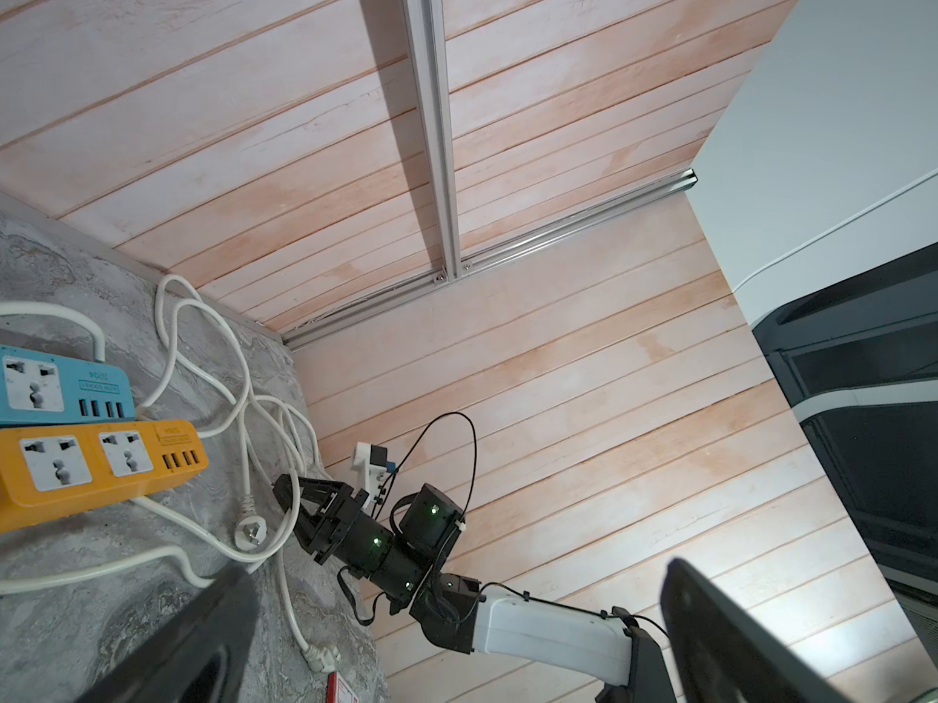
Aligning the TCP with the blue power strip at (2,386) requires a shift to the left.
The distance from the camera to the blue power strip at (2,386) is 24.9cm.
